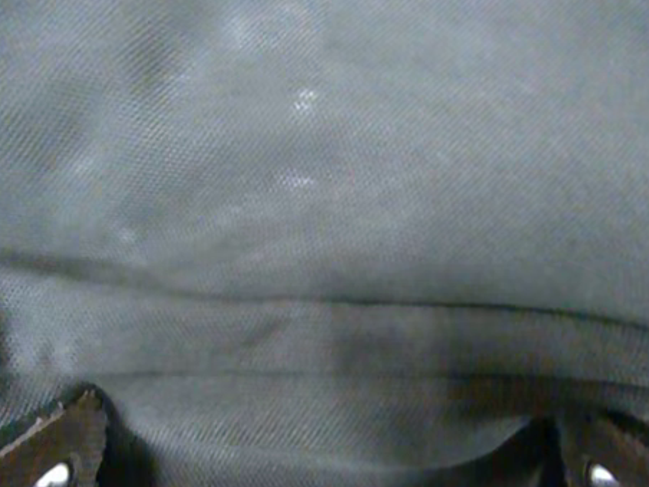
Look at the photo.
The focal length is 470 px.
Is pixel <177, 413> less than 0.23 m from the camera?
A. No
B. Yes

B.

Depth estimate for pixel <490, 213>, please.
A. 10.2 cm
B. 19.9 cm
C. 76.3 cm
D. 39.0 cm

A.

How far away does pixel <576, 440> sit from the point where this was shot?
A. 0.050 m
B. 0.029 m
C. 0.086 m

C.

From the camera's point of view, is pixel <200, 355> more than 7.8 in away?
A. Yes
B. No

B.

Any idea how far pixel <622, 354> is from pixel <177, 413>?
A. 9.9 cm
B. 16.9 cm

A.

